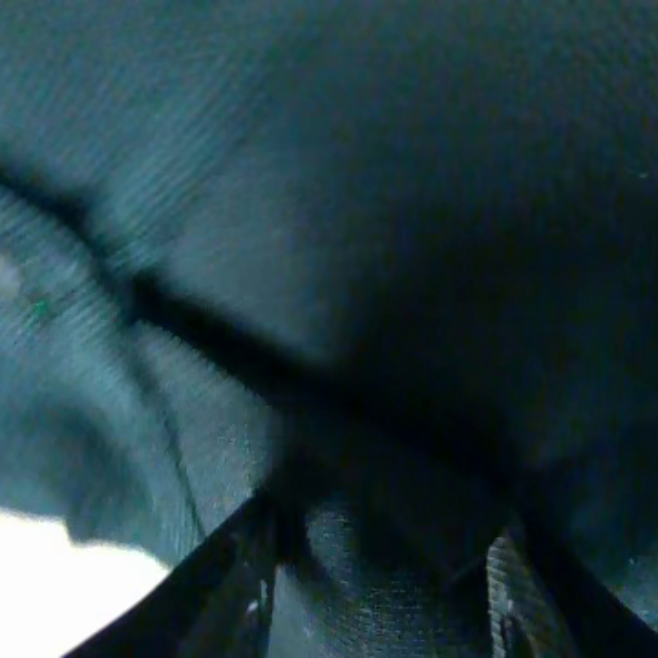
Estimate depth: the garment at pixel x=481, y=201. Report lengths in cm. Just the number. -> 9.3
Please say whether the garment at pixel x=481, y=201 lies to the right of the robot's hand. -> yes
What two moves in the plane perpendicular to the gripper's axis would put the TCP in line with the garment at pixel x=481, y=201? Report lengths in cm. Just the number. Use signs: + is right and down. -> (1.5, -5.0)
